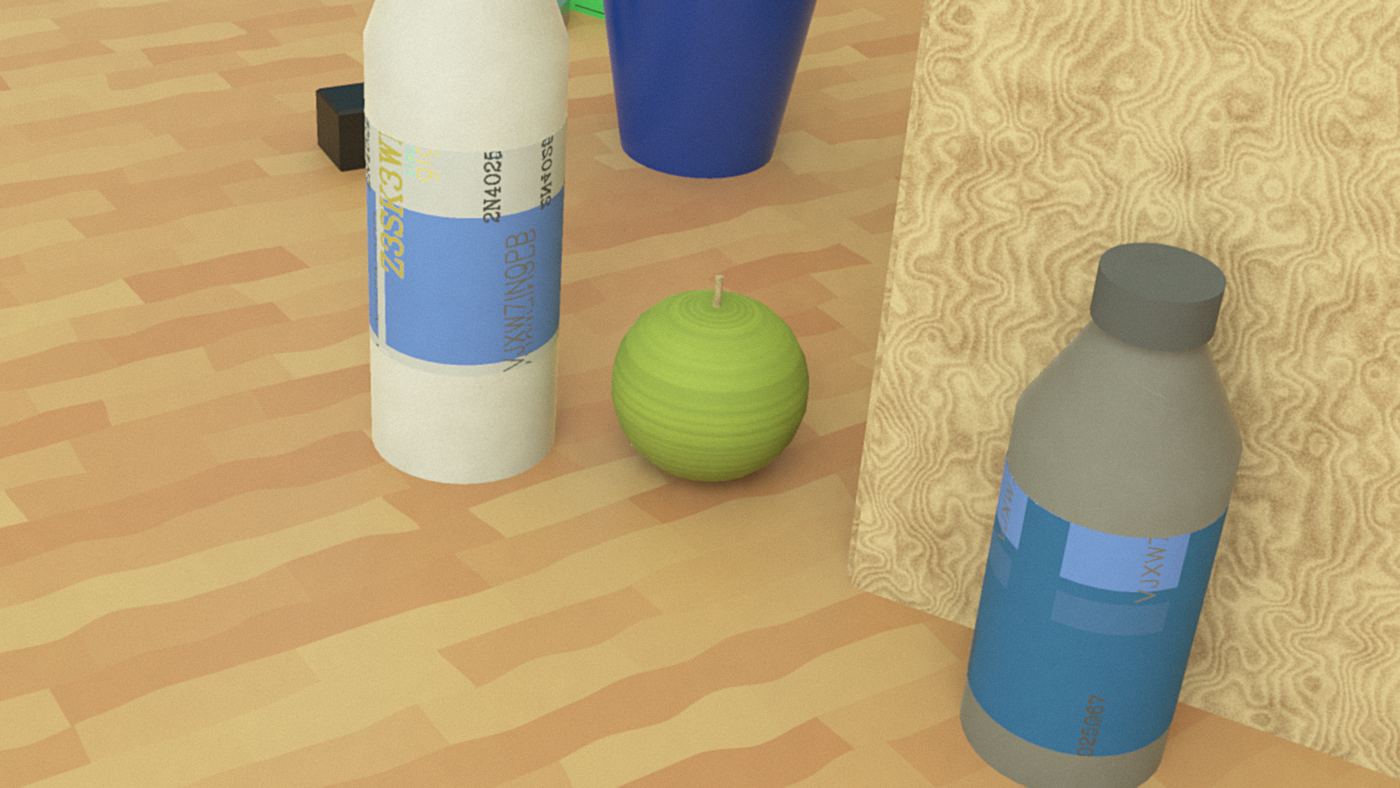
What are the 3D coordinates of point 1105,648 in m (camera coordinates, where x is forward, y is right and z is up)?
(0.485, 0.101, -0.064)

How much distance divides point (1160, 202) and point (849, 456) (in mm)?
186

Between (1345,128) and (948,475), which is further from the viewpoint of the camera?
(948,475)

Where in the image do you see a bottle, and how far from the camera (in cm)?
(1105, 533), 46.8 cm

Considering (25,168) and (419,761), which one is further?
(25,168)

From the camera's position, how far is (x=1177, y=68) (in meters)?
0.47

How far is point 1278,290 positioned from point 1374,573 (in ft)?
0.27

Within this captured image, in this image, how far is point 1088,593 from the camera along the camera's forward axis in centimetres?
47.8

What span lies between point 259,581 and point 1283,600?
288 millimetres

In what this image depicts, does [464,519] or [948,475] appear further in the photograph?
[464,519]

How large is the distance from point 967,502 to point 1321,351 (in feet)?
0.37

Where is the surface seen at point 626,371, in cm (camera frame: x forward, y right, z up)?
(60.4, -2.3, 0.7)

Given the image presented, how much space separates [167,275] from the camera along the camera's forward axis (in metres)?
0.72

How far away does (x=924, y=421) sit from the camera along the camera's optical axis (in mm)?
545

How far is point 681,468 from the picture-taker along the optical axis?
60.6 cm

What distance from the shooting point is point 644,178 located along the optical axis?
0.81 metres

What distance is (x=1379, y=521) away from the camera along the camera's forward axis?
496 millimetres

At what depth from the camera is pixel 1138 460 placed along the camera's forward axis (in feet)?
1.51
